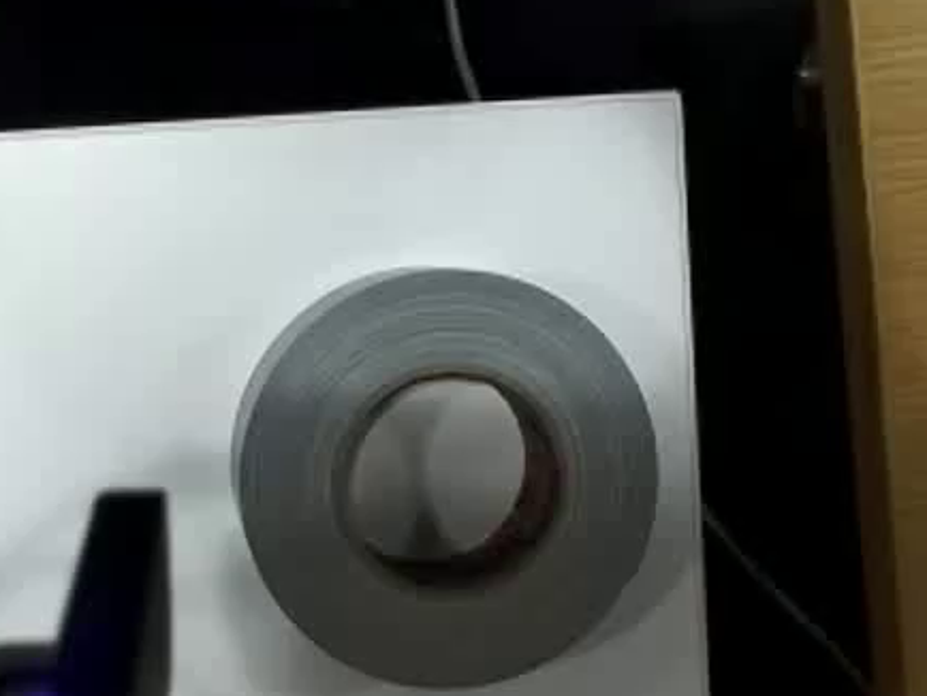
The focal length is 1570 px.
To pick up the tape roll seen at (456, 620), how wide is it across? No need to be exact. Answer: 15 centimetres
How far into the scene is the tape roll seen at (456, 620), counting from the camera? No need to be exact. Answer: 57 centimetres
